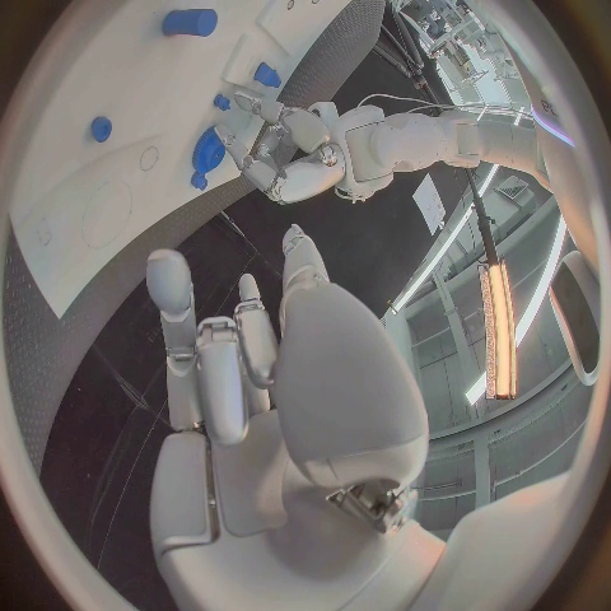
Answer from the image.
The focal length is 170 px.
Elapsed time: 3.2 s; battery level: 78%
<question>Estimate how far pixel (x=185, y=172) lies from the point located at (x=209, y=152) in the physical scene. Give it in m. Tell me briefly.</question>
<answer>They're about 0.041 m apart.</answer>
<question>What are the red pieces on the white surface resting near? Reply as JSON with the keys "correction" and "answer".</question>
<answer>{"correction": "The pieces on the white surface are blue, not red.", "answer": "Some of the blue pieces are near a robot hand."}</answer>
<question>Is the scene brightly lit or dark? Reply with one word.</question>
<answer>Bright</answer>
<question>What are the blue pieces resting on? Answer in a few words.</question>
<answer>A white tabletop</answer>
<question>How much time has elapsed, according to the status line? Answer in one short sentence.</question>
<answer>The elapsed time is 3.2 s.</answer>
